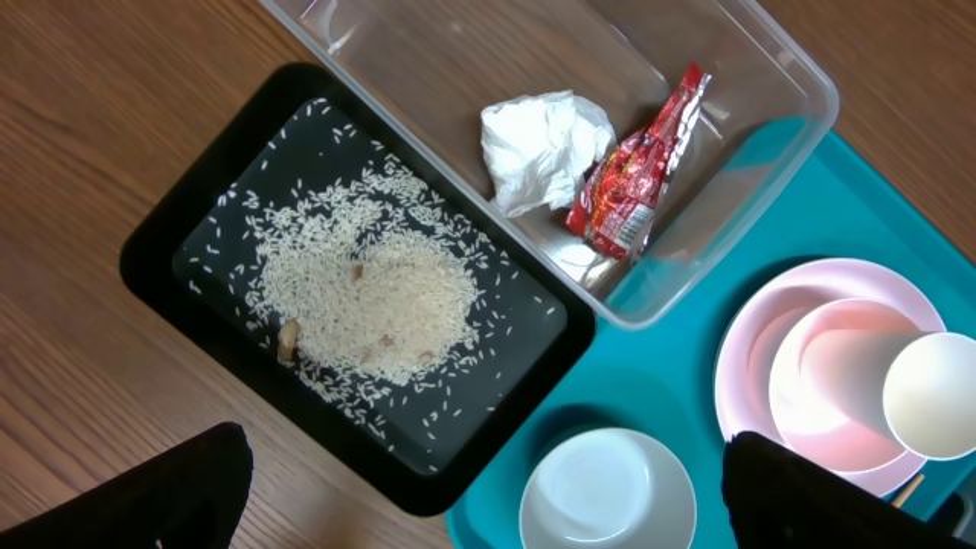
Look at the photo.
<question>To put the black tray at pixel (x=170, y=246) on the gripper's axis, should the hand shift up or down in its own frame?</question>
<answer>Down.</answer>
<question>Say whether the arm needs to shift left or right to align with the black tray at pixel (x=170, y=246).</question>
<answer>Left.</answer>
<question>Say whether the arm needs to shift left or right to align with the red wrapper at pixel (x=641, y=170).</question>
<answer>Right.</answer>
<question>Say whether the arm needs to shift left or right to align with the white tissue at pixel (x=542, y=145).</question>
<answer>Right.</answer>
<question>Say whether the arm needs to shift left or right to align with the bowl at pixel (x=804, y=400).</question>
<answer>Right.</answer>
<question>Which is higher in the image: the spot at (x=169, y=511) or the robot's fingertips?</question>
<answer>The robot's fingertips.</answer>
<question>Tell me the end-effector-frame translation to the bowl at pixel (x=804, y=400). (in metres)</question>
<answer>0.232 metres right, 0.170 metres down, 0.215 metres forward.</answer>
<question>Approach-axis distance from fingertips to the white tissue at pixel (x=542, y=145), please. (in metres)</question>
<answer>Around 0.245 metres.</answer>
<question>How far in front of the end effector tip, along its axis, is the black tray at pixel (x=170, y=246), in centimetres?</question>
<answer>Around 24.5 centimetres.</answer>
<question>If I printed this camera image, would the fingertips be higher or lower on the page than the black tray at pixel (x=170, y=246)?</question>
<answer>Lower.</answer>
